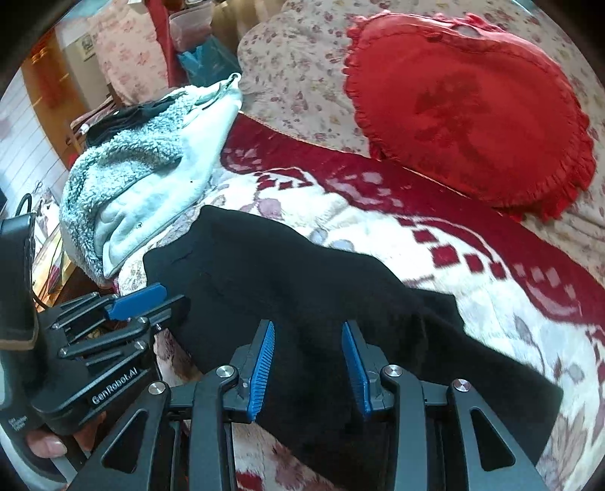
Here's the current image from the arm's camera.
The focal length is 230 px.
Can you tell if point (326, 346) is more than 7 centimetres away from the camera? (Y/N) Y
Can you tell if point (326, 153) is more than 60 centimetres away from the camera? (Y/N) N
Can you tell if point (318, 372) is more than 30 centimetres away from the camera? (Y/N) N
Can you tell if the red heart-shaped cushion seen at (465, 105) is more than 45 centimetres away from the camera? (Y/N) N
